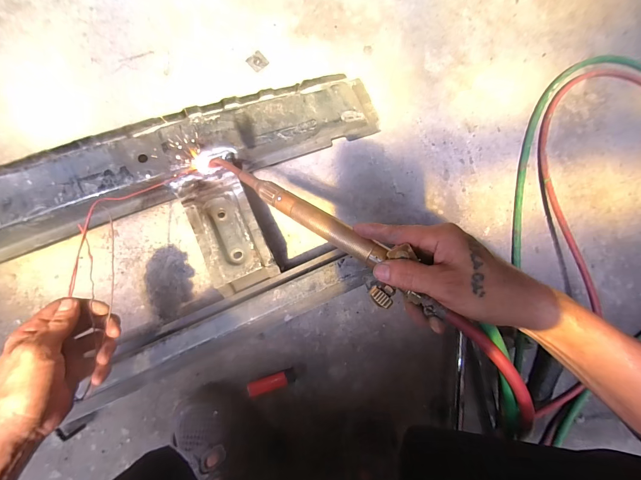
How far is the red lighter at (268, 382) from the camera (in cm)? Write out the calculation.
Opposite edges: (247, 391), (295, 375)
Real size ≈ 8.8 cm
Apparent size = √((295 − 247)² + (391 − 375)²) = 51 px
Focal length ≈ 290 px
Depth = focal length × real size / apparent size = 290 × 8.8 / 51 = 50.0 cm
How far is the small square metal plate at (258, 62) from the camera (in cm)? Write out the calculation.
Opposite edges: (251, 54), (263, 68)
Real size ≈ 3.6 cm
Apparent size = √((263 − 251)² + (68 − 54)²) = 18 px
Depth = focal length × real size / apparent size = 290 × 3.6 / 18 = 58.0 cm
